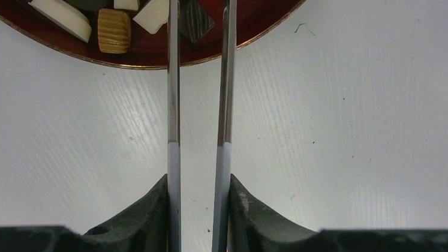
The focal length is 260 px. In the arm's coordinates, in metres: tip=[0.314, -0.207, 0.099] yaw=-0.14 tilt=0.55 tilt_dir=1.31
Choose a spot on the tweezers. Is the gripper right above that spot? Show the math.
Tweezers: pixel (222, 182)
Where the gripper would land: (192, 133)
Gap right in the picture ≈ 0.008 m
Gap up in the picture ≈ 0.012 m (as if seen from straight overhead; perspective puts the point's pixel below the landing spot)
Picture right, in the arm's axes = (cos(yaw), sin(yaw)) = (cos(-0.14), sin(-0.14)) = (0.990, -0.140)
Picture up, in the arm's axes = (-sin(yaw), cos(yaw)) = (0.140, 0.990)
Move = gap right · picture right + gap up · picture up = 0.008 · (0.990, -0.140) + 0.012 · (0.140, 0.990) = (0.010, 0.011) m
Target = tip + move = (0.314, -0.207) + (0.010, 0.011) = (0.324, -0.196) m
Length of the move = √(0.010² + 0.011²) = 0.015 m
Lined up (within 0.02 m)? 0.015 < 0.02, so yes
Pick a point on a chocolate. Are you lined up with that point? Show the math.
Chocolate: pixel (195, 19)
Where the gripper would land: (192, 133)
Gap right in the picture ≈ 0.002 m
Gap up in the picture ≈ 0.090 m
Picture right, in the arm's axes = (cos(yaw), sin(yaw)) = (cos(-0.14), sin(-0.14)) = (0.990, -0.140)
Picture up, in the arm's axes = (-sin(yaw), cos(yaw)) = (0.140, 0.990)
Move = gap right · picture right + gap up · picture up = 0.002 · (0.990, -0.140) + 0.090 · (0.140, 0.990) = (0.015, 0.089) m
Target = tip + move = (0.314, -0.207) + (0.015, 0.089) = (0.329, -0.118) m
Length of the move = √(0.015² + 0.089²) = 0.090 m
Lined up (within 0.02 m)? 0.090 ≥ 0.02, so no
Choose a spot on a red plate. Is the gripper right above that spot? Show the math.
Red plate: pixel (261, 13)
Where the gripper would land: (192, 133)
Gap right in the picture ≈ 0.052 m
Gap up in the picture ≈ 0.096 m
Picture right, in the arm's axes = (cos(yaw), sin(yaw)) = (cos(-0.14), sin(-0.14)) = (0.990, -0.140)
Picture up, in the arm's axes = (-sin(yaw), cos(yaw)) = (0.140, 0.990)
Move = gap right · picture right + gap up · picture up = 0.052 · (0.990, -0.140) + 0.096 · (0.140, 0.990) = (0.065, 0.088) m
Target = tip + move = (0.314, -0.207) + (0.065, 0.088) = (0.379, -0.119) m
Length of the move = √(0.065² + 0.088²) = 0.109 m
Lined up (within 0.02 m)? 0.109 ≥ 0.02, so no
